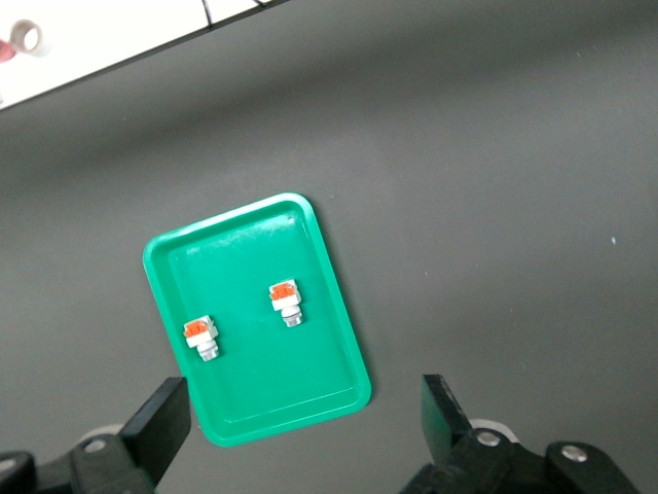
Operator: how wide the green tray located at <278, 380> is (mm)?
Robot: Maybe 264 millimetres.
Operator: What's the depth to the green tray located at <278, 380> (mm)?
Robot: 608 millimetres, roughly.
